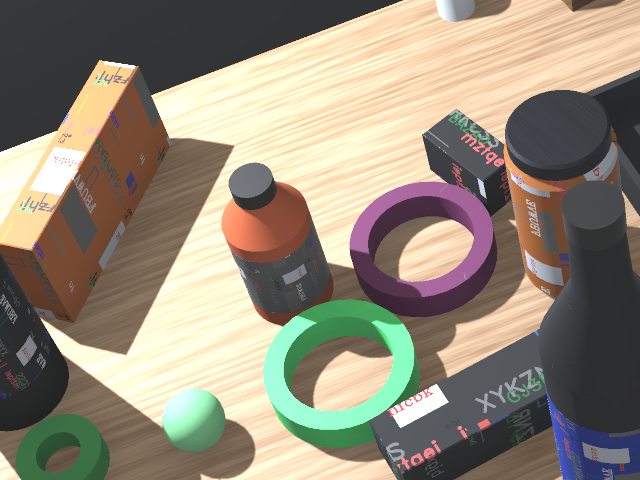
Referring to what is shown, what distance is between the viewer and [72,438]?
109.9cm

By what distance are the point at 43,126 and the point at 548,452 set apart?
0.809 m

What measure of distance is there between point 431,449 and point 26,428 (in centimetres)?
30.5

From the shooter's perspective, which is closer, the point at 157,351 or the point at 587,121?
the point at 587,121

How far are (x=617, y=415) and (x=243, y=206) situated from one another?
31.8 cm

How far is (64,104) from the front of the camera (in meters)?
1.646

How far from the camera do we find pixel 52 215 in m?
1.121

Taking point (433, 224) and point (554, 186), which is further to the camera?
point (433, 224)

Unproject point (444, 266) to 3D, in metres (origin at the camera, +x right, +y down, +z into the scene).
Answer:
(0.089, 0.019, 1.136)

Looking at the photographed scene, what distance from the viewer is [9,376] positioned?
1082mm

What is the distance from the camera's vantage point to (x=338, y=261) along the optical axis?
3.801 feet

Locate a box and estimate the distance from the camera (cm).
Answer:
[84,191], 115.5 cm

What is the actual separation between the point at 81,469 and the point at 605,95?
460 millimetres

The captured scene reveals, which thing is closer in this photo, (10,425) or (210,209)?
(10,425)

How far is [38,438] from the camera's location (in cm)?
109.5

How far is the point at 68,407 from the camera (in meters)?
1.130

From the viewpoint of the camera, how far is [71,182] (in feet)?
3.730

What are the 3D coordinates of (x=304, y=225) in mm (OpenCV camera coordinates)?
(-10, -10, 1072)
